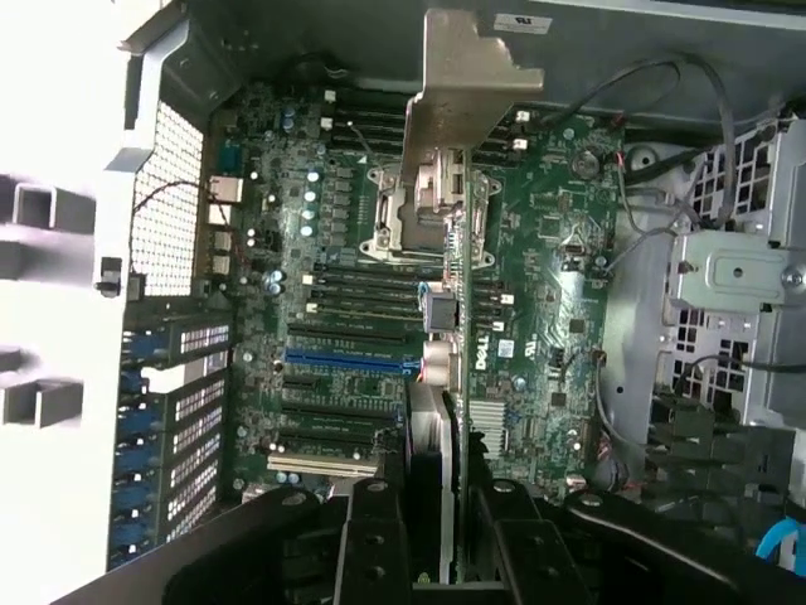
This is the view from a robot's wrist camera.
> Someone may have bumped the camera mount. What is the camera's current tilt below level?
89°
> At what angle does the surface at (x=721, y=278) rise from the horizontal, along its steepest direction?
5°
